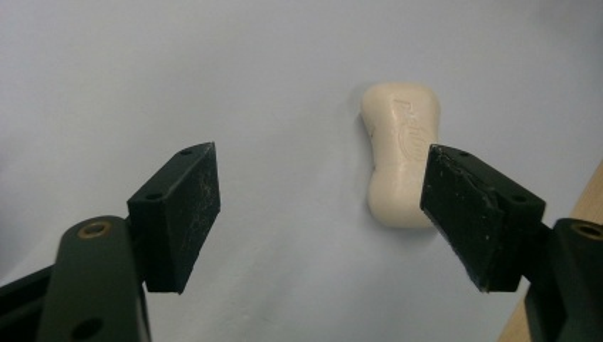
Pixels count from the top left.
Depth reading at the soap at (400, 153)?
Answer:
17.6 cm.
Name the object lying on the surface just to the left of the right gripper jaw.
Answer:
A cream bar of soap
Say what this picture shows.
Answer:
A cream-colored bar of soap lies on a pale grey surface, seen between the two black jaws of a gripper.
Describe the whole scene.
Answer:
Two black gripper jaws reach in from the lower left and lower right over a plain, pale grey surface. A cream-colored bar of soap with a narrowed middle lies on the surface, partly hidden by the right jaw. A strip of light brown, wood-like material shows at the lower right edge.
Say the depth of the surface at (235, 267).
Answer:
18.2 cm.
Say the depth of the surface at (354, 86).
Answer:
22.3 cm.
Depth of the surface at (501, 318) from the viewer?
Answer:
18.3 cm.
